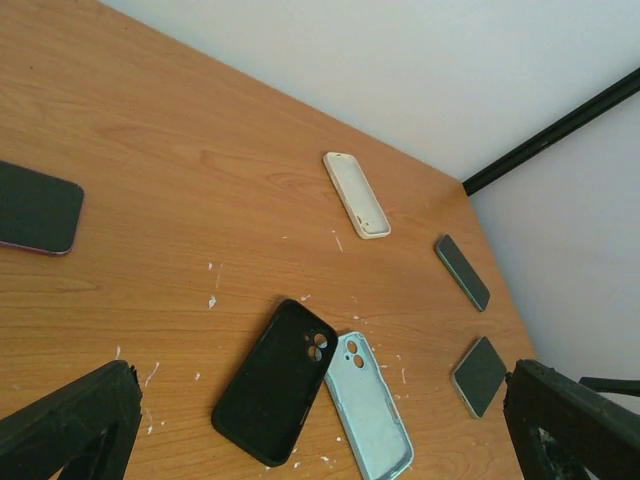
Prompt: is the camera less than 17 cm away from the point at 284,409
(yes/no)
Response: no

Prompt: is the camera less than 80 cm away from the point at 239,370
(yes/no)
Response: yes

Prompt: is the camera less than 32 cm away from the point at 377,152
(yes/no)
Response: no

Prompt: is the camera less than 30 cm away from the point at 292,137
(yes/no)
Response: no

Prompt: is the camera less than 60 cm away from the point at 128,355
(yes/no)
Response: yes

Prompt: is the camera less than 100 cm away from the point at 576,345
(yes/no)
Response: yes

